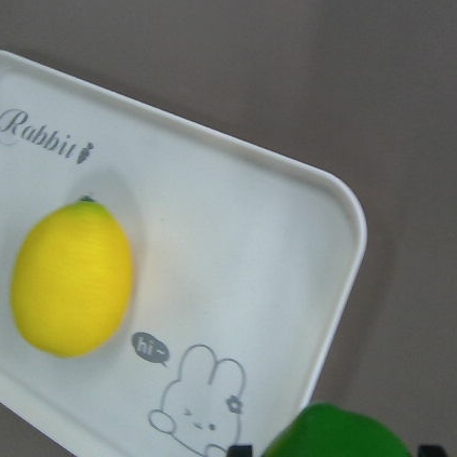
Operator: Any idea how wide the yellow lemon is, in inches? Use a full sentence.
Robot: The breadth of the yellow lemon is about 2.7 inches.
